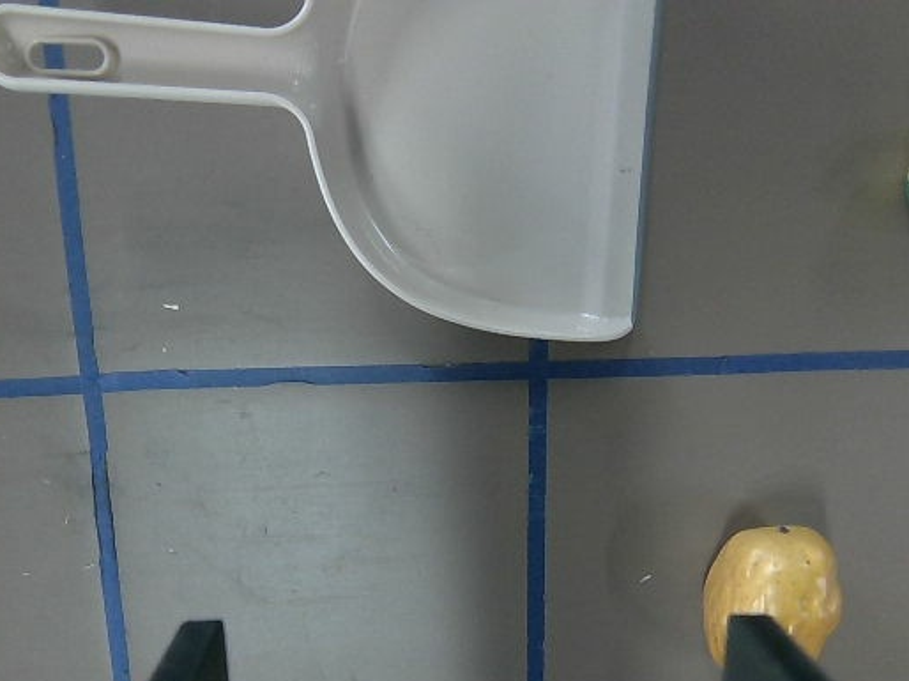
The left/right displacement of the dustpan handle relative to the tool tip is fourteen centimetres left.
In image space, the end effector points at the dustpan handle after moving up.
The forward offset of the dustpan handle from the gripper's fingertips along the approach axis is twenty-one centimetres.
